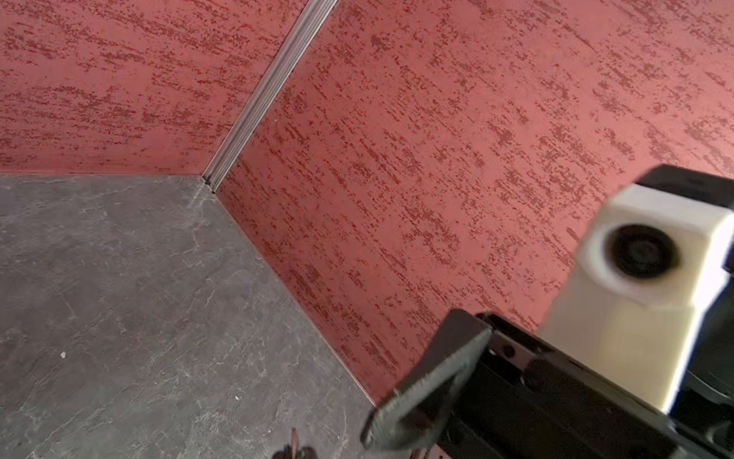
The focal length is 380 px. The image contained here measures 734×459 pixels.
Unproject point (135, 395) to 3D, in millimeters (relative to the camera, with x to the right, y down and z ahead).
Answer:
(-280, 188, 412)

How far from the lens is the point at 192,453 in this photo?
1.375ft

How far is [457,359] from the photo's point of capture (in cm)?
17.4

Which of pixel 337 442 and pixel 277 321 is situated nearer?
pixel 337 442

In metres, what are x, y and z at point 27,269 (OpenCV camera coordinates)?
(-0.424, 0.047, 0.408)

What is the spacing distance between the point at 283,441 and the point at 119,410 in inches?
9.33

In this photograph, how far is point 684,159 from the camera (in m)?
0.644

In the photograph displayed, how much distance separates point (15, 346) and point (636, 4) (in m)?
0.902

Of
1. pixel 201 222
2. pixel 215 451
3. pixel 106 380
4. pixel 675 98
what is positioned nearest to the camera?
pixel 106 380

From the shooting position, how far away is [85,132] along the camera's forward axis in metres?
0.552

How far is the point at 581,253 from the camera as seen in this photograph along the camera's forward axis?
0.525 feet

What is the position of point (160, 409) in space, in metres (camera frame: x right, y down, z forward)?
(-0.253, 0.208, 0.423)

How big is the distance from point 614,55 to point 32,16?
30.86 inches

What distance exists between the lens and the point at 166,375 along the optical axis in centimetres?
45.9

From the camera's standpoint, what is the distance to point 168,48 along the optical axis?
0.573m

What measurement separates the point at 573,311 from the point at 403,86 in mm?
635

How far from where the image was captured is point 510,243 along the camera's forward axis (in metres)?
0.723

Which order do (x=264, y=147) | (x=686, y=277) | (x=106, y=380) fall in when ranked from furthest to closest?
(x=264, y=147) > (x=106, y=380) > (x=686, y=277)

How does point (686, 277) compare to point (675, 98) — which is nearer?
point (686, 277)

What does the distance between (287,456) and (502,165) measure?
0.689 meters

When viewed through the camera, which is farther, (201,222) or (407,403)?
(201,222)

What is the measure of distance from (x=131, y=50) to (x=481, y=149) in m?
0.583

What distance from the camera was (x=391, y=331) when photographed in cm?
81.0
